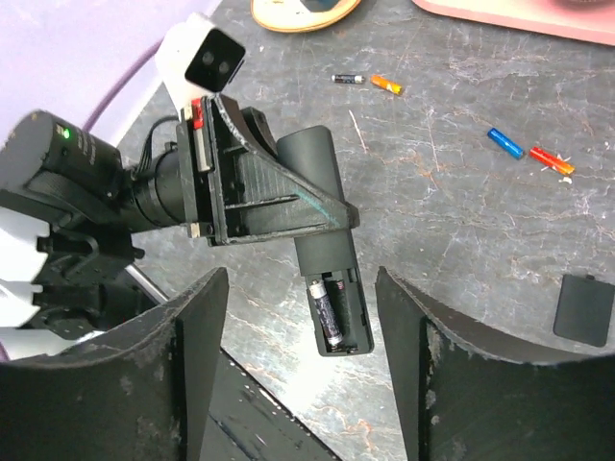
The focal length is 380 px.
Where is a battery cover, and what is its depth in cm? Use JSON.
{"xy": [583, 309], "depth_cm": 32.7}
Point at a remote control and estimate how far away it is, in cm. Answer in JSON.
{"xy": [336, 289], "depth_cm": 24.4}
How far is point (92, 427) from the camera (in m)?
0.057
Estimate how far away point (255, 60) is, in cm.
57.3
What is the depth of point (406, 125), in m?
0.449
